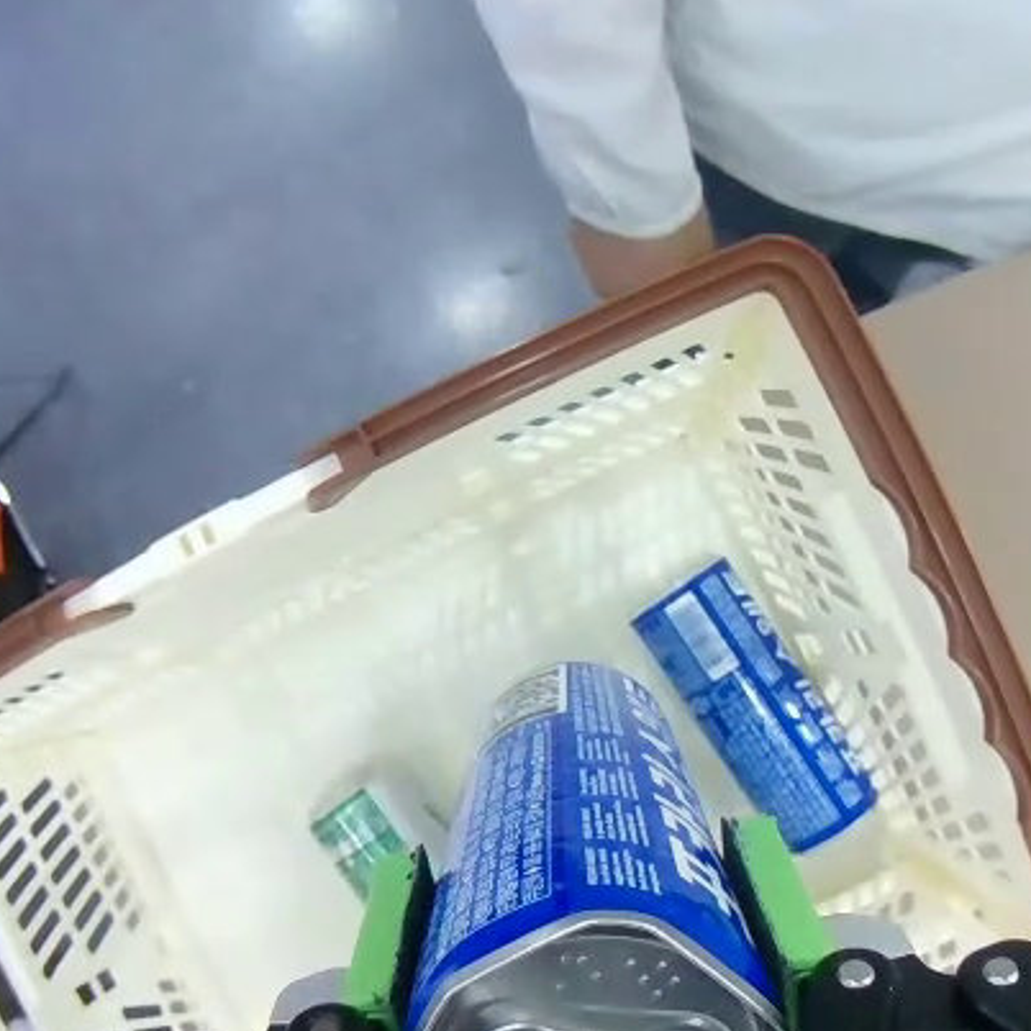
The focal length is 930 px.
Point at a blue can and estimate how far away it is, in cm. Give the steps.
Pixel: (765, 716)
Endpoints: (680, 589), (841, 830)
Apparent size = √((841 - 680)² + (830 - 589)²) = 290 px
True size ≈ 12.4 cm
Distance from the camera = focal length × true size / apparent size = 930 × 12.4 / 290 = 39.8 cm
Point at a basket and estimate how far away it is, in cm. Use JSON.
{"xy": [75, 863], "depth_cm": 39.8}
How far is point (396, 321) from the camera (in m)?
1.225
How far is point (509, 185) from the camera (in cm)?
123.6
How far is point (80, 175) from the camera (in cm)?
122.8
